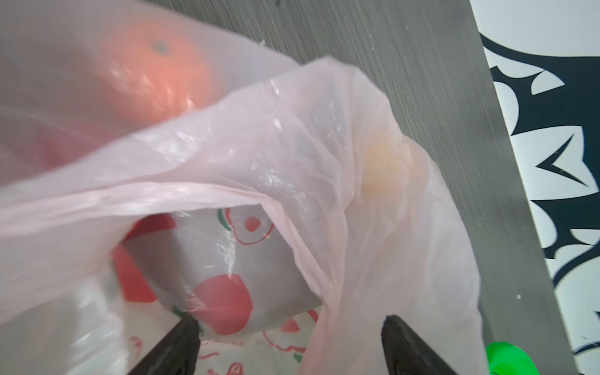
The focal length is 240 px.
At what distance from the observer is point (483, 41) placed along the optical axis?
426mm

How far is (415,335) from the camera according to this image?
0.257 feet

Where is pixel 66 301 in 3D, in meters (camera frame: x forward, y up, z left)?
(0.115, -0.054, 0.117)

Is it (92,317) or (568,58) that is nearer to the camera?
(92,317)

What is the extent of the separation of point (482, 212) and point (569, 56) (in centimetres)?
23.9

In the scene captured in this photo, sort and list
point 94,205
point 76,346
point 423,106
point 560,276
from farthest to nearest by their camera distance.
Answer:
point 560,276
point 423,106
point 76,346
point 94,205

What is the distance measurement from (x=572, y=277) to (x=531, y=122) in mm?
294

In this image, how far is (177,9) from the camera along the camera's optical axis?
0.687ft

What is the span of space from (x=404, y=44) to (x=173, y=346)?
0.385 meters

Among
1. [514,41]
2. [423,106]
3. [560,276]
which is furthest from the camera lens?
[560,276]

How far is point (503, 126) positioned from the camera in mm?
414

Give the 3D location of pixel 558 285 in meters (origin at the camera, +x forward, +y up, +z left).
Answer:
(0.484, -0.183, -0.513)

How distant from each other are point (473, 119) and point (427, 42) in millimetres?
135

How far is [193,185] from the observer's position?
83mm

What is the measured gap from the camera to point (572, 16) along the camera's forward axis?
1.126 ft

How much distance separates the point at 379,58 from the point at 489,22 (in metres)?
0.261

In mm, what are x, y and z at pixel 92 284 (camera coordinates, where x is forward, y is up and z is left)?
(123, -48, 111)

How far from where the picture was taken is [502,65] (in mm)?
420

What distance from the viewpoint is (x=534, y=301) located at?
0.430 meters

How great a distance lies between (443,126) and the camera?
0.352m

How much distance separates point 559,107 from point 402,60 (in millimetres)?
282

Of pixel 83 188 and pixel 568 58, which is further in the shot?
pixel 568 58

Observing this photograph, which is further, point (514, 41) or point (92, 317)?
point (514, 41)
